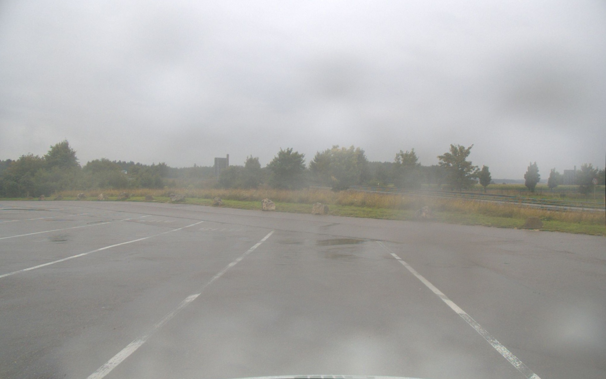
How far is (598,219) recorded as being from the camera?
19.7 metres

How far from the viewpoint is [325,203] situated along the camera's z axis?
1208 inches

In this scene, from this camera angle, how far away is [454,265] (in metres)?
10.6

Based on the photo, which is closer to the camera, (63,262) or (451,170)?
(63,262)

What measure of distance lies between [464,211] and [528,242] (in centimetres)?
942

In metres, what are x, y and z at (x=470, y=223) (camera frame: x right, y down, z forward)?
(6.71, 1.46, 21.09)

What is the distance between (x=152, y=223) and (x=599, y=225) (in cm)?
1755

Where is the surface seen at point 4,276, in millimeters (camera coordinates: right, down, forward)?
(-5009, 1422, 8417)

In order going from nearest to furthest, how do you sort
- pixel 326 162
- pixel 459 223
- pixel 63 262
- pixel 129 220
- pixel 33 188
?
pixel 63 262 < pixel 459 223 < pixel 129 220 < pixel 326 162 < pixel 33 188

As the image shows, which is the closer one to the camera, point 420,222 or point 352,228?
point 352,228

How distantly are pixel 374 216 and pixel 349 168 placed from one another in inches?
1566

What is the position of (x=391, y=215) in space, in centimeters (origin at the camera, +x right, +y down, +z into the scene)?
(408, 135, 2494)

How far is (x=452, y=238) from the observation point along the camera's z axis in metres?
16.1

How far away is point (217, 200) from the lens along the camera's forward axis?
34597mm

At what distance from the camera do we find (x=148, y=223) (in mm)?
21453

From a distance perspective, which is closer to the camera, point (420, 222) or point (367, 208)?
point (420, 222)

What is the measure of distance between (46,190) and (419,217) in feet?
228

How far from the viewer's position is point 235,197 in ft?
123

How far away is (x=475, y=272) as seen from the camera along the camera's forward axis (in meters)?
9.59

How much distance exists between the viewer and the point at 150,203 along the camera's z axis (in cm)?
3871

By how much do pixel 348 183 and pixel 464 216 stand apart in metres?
39.7

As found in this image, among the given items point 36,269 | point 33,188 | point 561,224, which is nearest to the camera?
point 36,269

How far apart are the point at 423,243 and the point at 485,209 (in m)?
9.76
